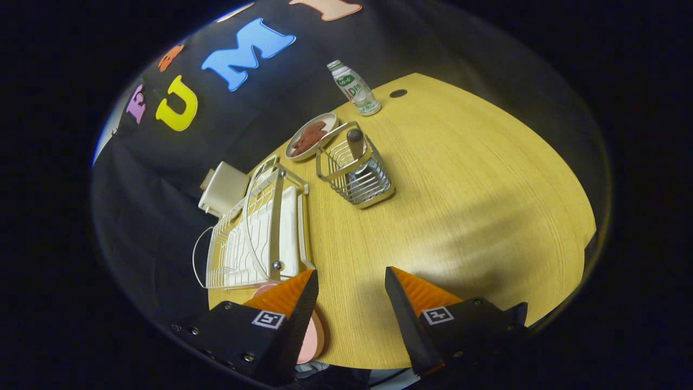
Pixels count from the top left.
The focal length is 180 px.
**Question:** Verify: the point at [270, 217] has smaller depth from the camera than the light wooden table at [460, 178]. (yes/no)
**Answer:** no

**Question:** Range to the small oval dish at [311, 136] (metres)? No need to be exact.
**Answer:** 0.48 m or so.

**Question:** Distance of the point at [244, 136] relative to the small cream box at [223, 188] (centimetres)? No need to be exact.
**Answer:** About 27 cm.

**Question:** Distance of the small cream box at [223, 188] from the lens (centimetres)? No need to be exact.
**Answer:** Looks like 52 cm.

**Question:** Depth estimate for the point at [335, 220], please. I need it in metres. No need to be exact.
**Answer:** Estimated at 0.29 m.

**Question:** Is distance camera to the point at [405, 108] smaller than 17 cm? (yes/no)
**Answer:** no

